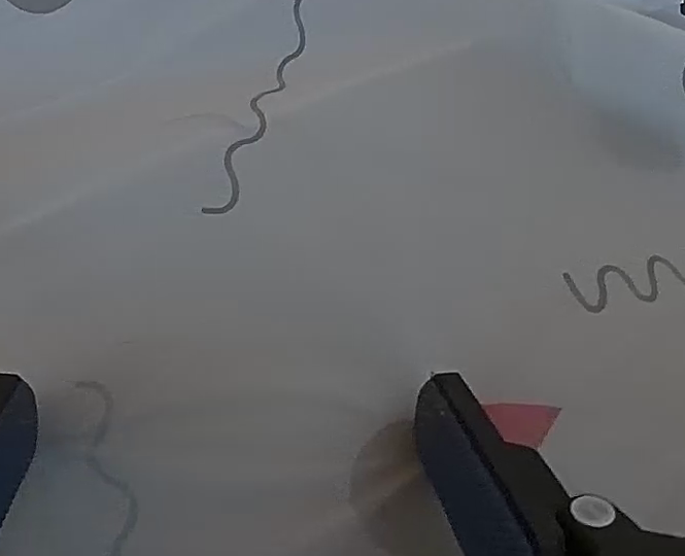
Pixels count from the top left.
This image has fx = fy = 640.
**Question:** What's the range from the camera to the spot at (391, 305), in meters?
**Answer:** 0.139 meters.

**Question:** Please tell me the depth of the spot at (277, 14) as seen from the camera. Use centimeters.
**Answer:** 17.7 centimeters.

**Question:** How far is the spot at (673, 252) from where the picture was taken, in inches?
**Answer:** 6.3 inches.

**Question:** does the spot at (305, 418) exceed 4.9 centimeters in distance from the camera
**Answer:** Yep.

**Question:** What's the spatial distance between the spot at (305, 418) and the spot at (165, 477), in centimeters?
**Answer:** 2.9 centimeters.

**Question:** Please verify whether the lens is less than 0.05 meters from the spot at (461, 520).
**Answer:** Nope.

